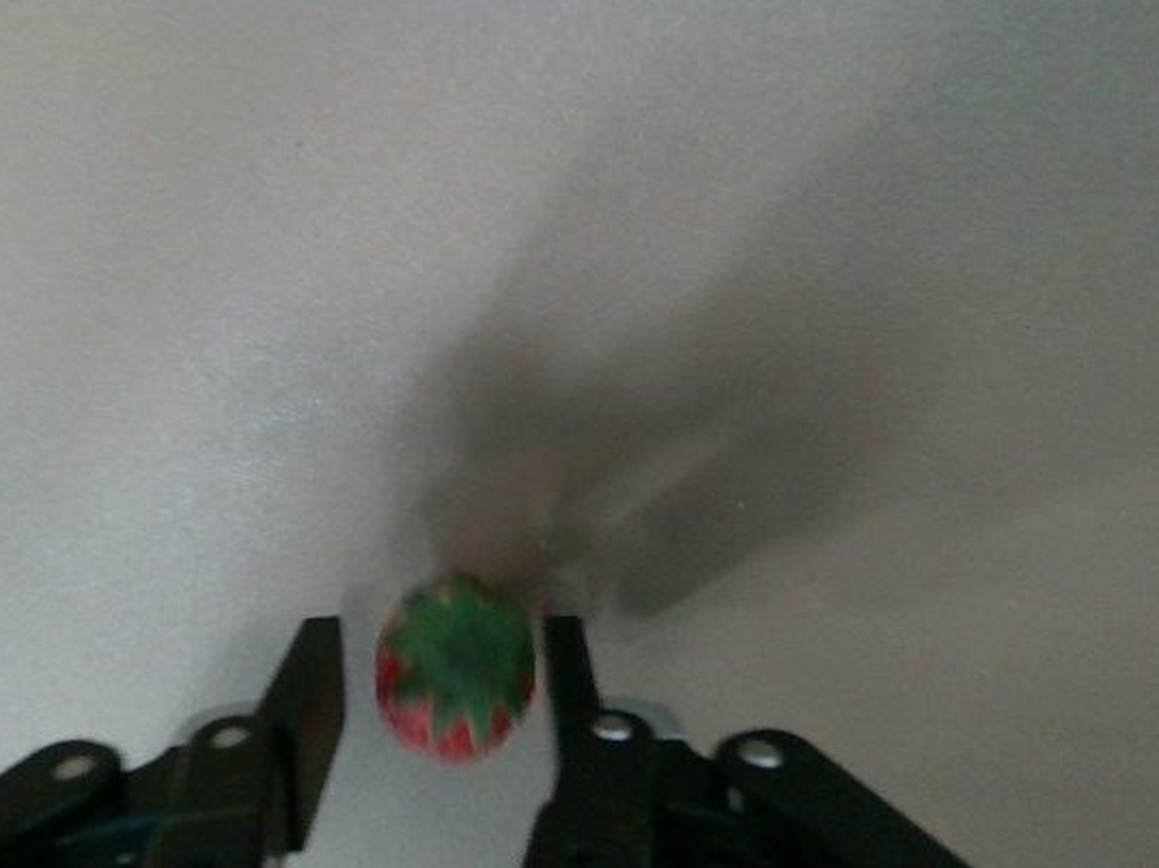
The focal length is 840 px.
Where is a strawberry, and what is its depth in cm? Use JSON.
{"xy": [455, 651], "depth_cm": 14.5}
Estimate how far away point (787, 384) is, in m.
0.15
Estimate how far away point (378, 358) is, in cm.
15.9
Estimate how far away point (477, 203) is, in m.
0.15
